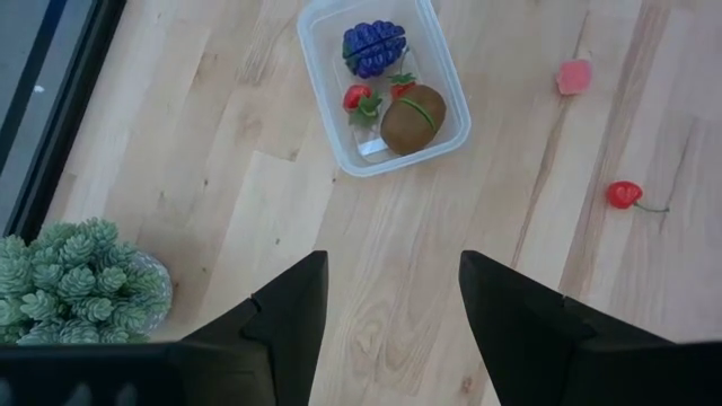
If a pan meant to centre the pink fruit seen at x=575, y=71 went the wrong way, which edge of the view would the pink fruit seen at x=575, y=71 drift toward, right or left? right
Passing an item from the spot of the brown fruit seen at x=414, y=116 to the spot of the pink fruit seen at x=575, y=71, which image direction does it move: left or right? right
